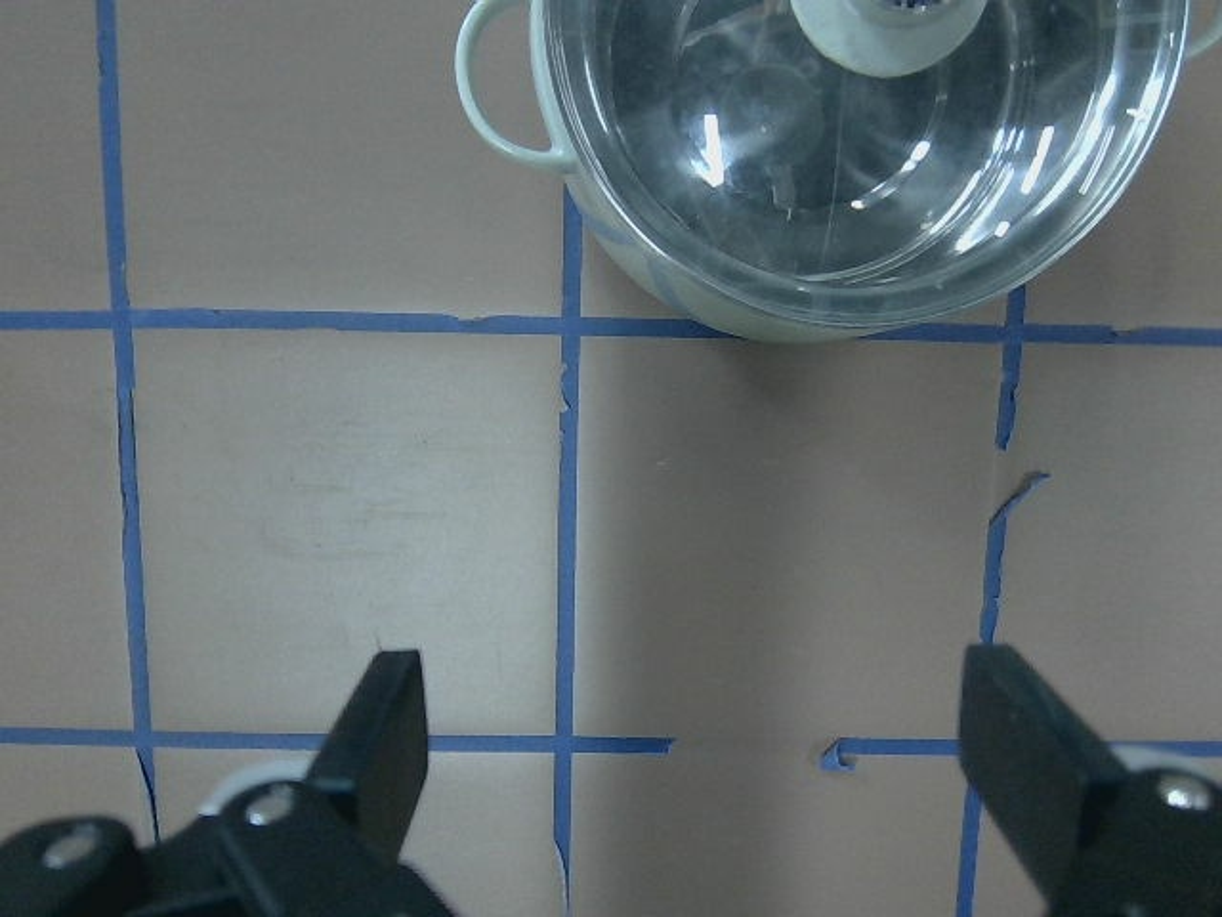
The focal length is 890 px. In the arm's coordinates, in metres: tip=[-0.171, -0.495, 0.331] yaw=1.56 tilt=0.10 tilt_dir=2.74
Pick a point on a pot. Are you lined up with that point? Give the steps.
Pot: at (821, 182)
Where the gripper would land: (638, 458)
Gap right in the image: about 0.090 m
Gap up in the image: about 0.139 m
Image right, in the arm's axes = (cos(yaw), sin(yaw)) = (cos(1.56), sin(1.56)) = (0.011, 1.000)
Image up, in the arm's axes = (-sin(yaw), cos(yaw)) = (-1.000, 0.011)
Move = gap right * image right + gap up * image up = 0.090 * (0.011, 1.000) + 0.139 * (-1.000, 0.011) = (-0.138, 0.092) m
Target = tip + move = (-0.171, -0.495) + (-0.138, 0.092) = (-0.309, -0.403) m
Length of the move = sqrt((-0.138)^2 + 0.092^2) = 0.166 m
Lined up (within 0.02 m)? 0.166 >= 0.02, so no
